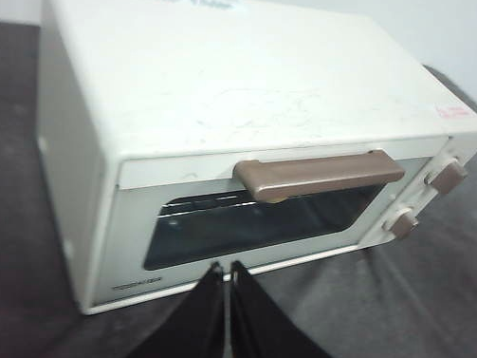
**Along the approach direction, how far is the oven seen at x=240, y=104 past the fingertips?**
In the gripper's forward direction, the gap from the tips to the oven seen at x=240, y=104 measures 180 millimeters.

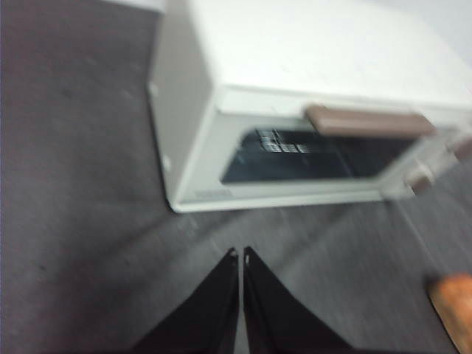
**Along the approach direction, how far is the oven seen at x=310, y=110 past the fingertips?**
In the gripper's forward direction, the gap from the tips to the oven seen at x=310, y=110 measures 160 millimeters.

